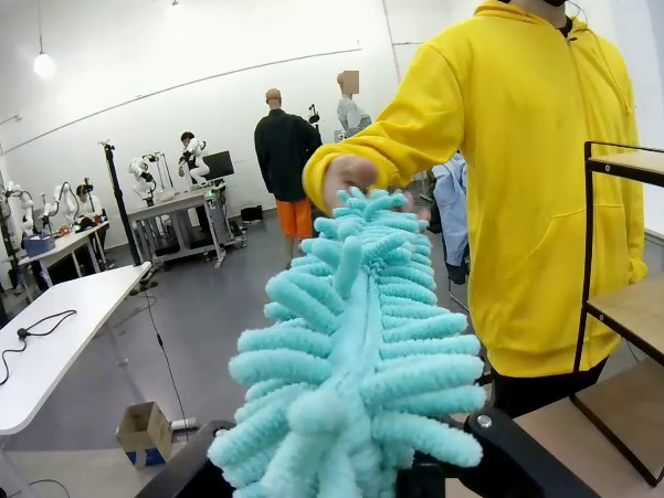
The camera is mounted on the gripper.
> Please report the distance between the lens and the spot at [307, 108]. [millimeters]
5921
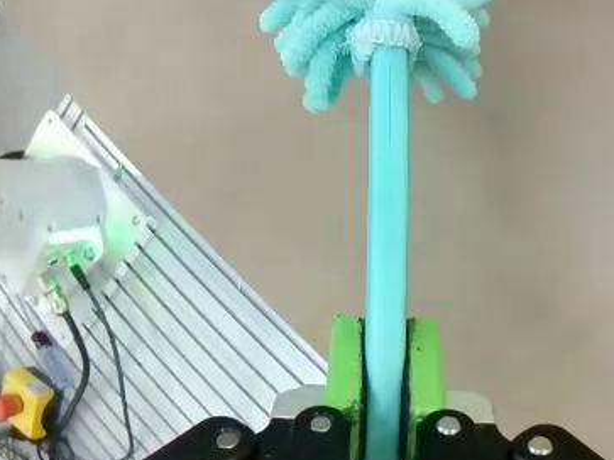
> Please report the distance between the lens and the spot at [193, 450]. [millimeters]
96
